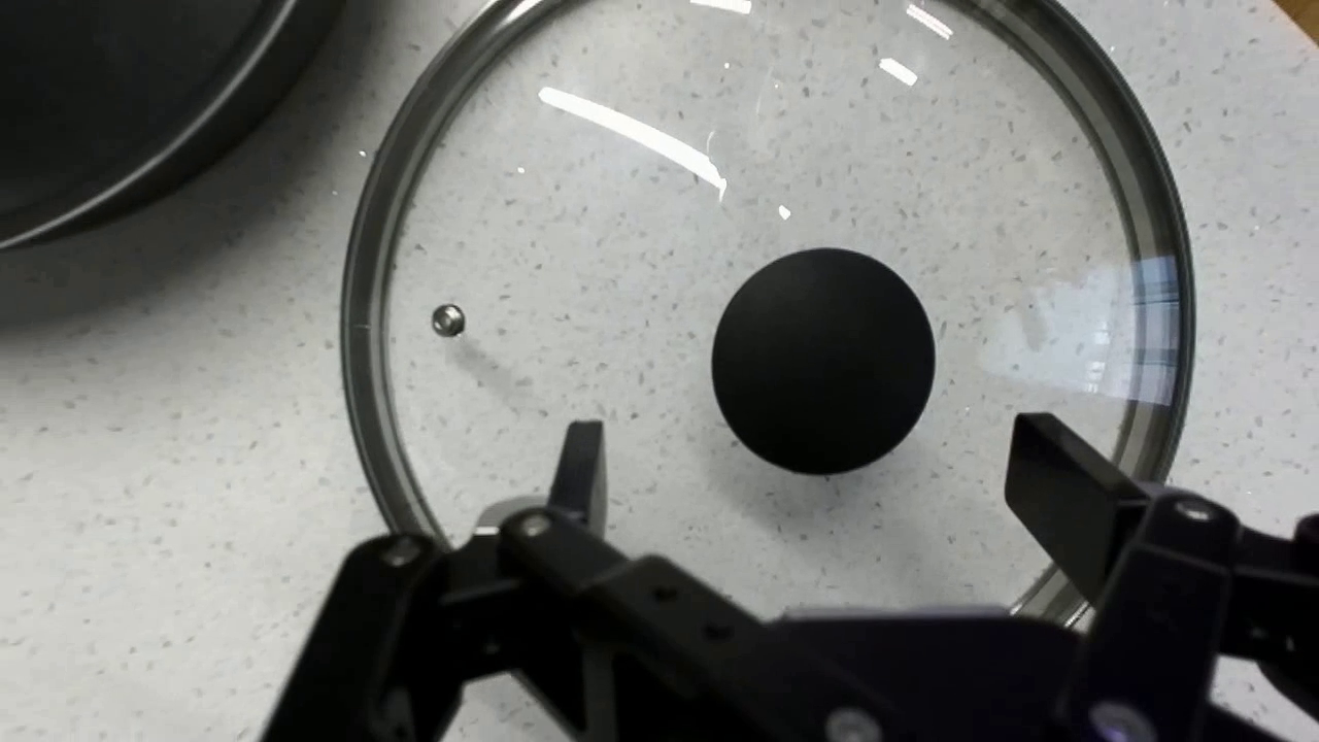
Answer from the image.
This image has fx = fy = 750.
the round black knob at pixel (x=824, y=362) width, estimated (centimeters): 5.7
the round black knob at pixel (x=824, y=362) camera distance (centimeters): 19.0
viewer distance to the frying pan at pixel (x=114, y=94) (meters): 0.231
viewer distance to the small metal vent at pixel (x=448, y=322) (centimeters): 23.1
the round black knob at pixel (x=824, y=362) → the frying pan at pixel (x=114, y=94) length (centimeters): 22.9
